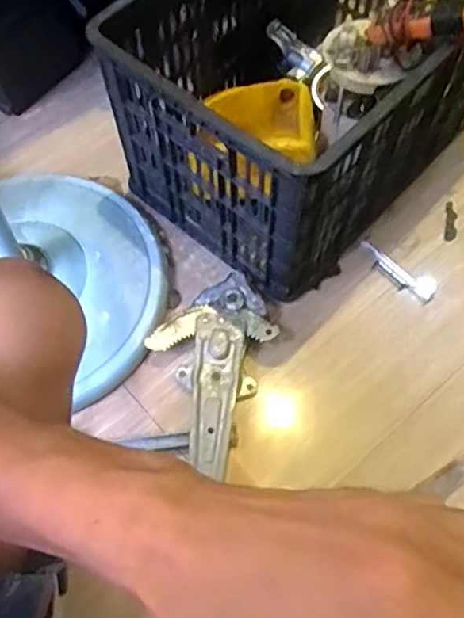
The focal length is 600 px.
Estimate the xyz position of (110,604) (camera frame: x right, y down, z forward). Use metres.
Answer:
(-0.136, 0.332, 0.660)

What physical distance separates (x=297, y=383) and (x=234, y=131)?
33.4 centimetres

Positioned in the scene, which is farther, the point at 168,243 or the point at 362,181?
the point at 168,243

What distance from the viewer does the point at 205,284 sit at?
839 millimetres

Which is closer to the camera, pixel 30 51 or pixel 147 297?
pixel 147 297

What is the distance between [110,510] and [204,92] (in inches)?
32.97

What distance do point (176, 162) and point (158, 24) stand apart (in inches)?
7.18

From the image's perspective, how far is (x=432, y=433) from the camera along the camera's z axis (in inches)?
29.67

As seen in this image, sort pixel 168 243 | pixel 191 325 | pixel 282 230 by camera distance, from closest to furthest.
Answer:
pixel 282 230 < pixel 191 325 < pixel 168 243

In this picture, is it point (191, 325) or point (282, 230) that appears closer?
point (282, 230)

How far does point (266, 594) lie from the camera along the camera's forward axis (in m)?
0.176

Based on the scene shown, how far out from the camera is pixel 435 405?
769 mm

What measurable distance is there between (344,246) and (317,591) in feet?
2.390

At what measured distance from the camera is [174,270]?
85.9 cm

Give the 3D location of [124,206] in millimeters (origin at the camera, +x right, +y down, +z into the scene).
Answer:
(-160, -151, 894)

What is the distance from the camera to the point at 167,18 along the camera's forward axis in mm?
799

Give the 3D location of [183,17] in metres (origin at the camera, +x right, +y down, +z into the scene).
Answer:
(-0.065, -0.390, 0.819)

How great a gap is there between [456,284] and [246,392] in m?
0.338

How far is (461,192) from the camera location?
92.1 cm

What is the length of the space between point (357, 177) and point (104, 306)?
364 millimetres

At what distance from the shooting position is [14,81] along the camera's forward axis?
3.476 feet

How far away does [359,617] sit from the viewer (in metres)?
0.164

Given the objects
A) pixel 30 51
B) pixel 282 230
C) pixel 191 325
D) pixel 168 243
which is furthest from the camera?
pixel 30 51
